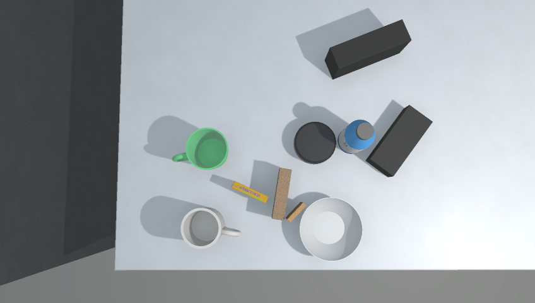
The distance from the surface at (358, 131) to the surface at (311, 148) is 130 millimeters.
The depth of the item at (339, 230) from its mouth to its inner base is 40 millimeters.
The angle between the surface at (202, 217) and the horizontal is 0°.
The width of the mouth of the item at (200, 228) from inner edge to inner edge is 65 millimeters.
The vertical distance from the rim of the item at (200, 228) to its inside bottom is 83 millimeters.
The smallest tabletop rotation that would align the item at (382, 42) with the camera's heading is 68°.
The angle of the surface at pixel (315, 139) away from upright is 90°.
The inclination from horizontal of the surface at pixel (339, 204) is 57°.
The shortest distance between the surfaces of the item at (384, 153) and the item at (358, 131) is 20 millimeters.
